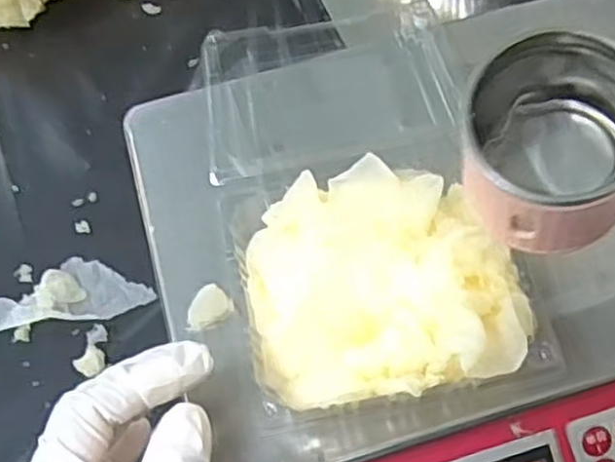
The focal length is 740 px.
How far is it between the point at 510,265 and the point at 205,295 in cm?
14.2

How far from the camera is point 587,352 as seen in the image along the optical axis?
0.342m

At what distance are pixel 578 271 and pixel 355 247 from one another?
11.5cm

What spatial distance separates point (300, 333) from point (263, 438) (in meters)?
0.051

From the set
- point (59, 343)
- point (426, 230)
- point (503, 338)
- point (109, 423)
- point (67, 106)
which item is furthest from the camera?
point (67, 106)

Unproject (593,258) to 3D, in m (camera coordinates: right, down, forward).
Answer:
(0.138, 0.013, 0.349)

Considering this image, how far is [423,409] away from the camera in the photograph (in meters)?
0.332

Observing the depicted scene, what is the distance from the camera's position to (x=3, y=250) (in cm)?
51.1

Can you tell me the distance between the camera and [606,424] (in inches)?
13.66

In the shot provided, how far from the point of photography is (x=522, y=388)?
33.6 cm

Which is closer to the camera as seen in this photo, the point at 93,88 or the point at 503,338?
the point at 503,338

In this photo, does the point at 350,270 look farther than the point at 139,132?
No

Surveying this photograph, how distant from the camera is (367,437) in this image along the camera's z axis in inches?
12.90

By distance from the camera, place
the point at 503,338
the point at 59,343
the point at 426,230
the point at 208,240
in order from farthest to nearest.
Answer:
the point at 59,343 → the point at 208,240 → the point at 426,230 → the point at 503,338

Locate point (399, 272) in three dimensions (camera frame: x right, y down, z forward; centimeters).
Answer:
(3.8, 1.7, 30.5)

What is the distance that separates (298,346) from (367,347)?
3.0cm

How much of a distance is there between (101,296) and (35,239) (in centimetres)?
6.7

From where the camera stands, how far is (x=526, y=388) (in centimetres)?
33.7

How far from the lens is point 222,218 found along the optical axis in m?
0.379

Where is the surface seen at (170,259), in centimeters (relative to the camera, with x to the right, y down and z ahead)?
(-6.6, 1.5, 37.2)

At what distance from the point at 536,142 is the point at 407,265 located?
0.072 m

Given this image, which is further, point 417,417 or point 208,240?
point 208,240

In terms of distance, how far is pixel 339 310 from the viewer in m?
0.309
